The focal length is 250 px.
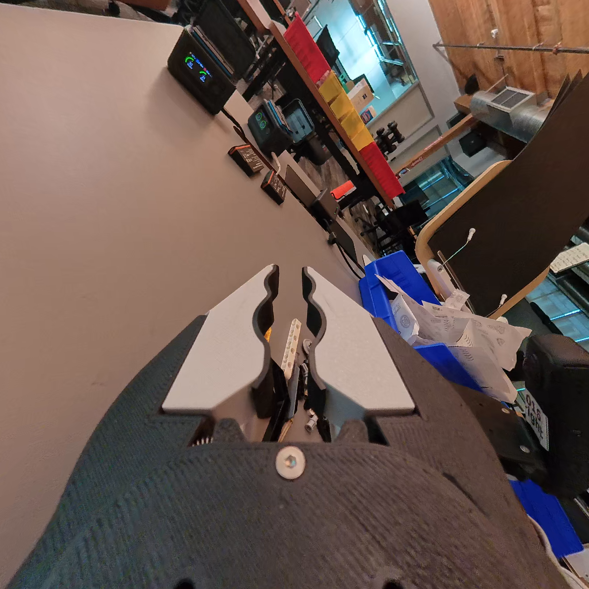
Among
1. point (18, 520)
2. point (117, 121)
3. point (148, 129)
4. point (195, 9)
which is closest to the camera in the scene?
point (18, 520)

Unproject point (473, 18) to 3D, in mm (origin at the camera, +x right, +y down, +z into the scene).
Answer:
(3190, -4917, 4404)

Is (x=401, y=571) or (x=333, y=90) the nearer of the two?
(x=401, y=571)

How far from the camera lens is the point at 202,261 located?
208mm

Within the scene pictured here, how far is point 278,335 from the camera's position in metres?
0.240

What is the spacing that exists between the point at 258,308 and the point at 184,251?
0.426ft

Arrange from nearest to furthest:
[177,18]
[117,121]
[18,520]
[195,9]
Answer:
1. [18,520]
2. [117,121]
3. [195,9]
4. [177,18]

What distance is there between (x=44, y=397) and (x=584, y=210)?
902 mm

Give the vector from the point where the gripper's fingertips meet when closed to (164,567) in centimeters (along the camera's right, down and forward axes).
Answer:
(-2.0, 5.6, -11.5)

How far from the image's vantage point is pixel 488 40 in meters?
4.459

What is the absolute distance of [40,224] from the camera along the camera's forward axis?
131 mm

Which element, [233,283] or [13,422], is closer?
[13,422]

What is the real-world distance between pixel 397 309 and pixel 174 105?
0.411 m

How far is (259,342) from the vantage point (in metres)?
0.084

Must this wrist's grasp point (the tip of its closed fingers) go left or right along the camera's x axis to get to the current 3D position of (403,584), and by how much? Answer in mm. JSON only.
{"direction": "right", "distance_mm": 16}

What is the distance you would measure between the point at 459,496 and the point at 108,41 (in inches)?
16.30

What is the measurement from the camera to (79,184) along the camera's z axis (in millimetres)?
158

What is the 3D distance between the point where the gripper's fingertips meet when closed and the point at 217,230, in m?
0.127

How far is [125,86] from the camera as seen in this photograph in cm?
23.6

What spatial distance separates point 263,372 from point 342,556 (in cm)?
4.2

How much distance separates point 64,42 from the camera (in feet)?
0.665

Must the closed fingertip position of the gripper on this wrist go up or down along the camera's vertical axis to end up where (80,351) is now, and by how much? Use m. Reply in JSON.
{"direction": "down", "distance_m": 0.042}

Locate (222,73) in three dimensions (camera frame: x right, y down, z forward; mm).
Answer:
(-92, -284, 318)

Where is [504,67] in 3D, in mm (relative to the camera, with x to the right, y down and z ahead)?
(3660, -3960, 4314)

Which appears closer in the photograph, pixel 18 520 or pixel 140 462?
pixel 140 462

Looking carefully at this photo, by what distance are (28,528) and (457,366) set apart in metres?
0.439

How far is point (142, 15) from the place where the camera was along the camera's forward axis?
5.050ft
